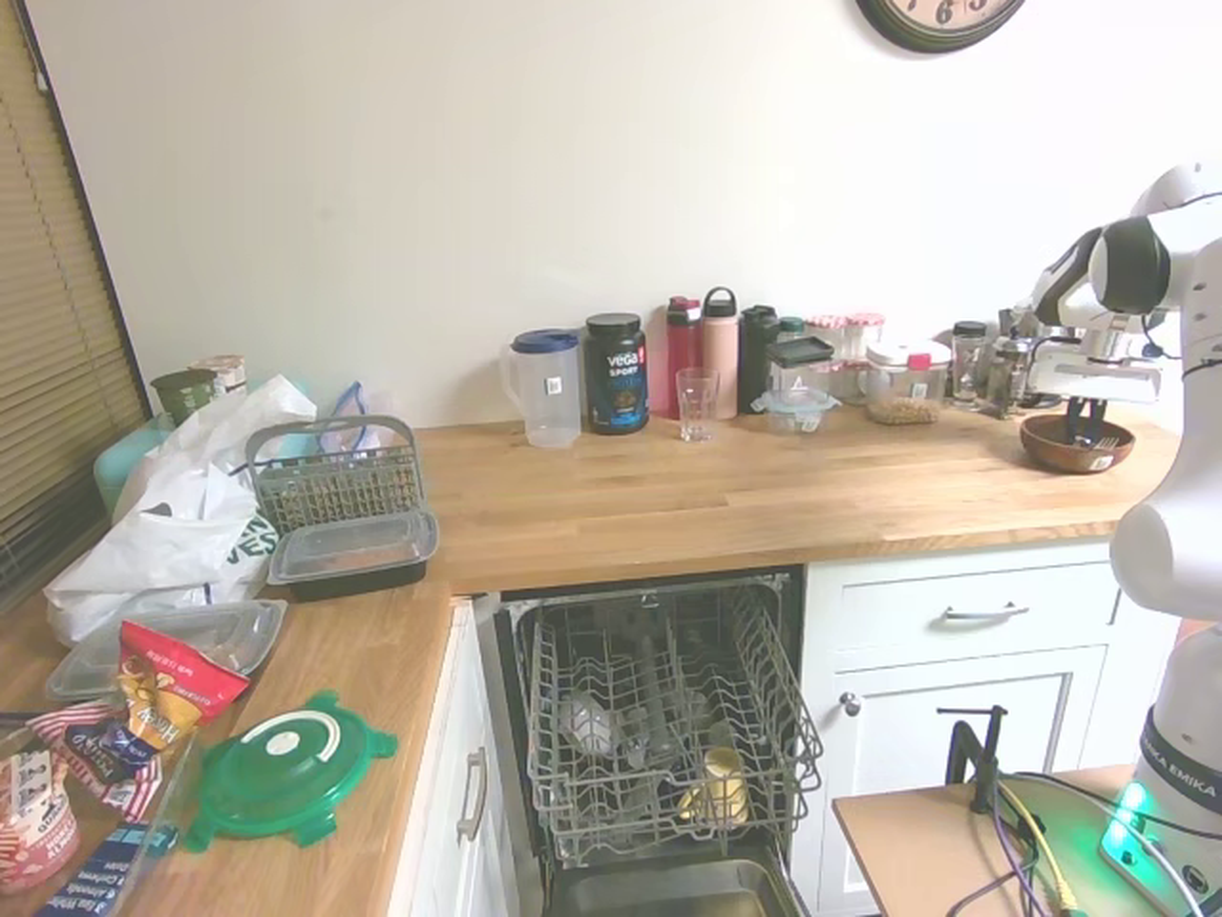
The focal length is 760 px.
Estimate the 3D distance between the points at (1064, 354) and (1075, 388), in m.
0.064
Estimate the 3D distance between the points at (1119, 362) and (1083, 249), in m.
0.322
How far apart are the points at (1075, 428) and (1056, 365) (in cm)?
12.0
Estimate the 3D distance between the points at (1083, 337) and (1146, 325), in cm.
12.7
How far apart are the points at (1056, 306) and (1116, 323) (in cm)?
8.7
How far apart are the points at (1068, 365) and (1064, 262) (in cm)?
25.4
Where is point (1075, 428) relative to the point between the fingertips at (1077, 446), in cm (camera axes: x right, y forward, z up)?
-1.5, -1.9, 2.9
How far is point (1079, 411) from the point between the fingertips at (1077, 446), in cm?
6.7
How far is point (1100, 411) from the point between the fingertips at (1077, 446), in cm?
7.1
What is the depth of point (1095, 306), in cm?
112.8
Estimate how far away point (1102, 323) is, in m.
1.142
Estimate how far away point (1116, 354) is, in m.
1.218
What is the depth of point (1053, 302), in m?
1.137
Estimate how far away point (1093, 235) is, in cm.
99.7
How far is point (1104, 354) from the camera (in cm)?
122.4
